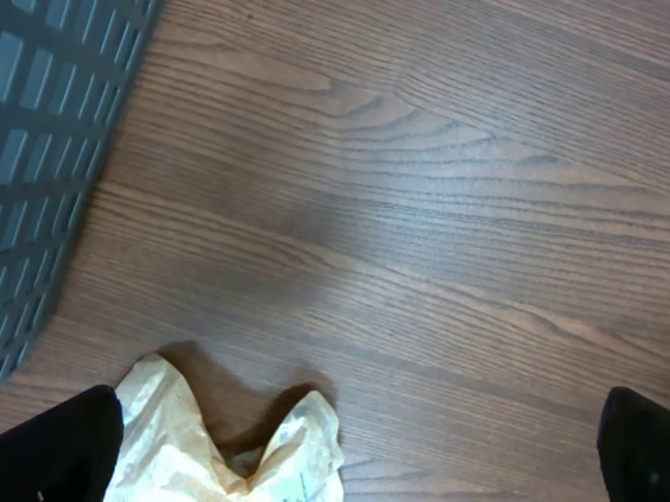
Report the depth value at the spot at pixel 327,462.
(A) 77.3 inches
(B) 13.7 inches
(C) 24.4 inches
(D) 43.4 inches
B
How far back from the lens is the spot at pixel 609,96?
(A) 6.1 inches
(B) 9.1 inches
(C) 13.5 inches
C
Tell me how far into the scene the spot at pixel 180,409 sits, measured from the camera.
(A) 19.4 inches
(B) 13.2 inches
B
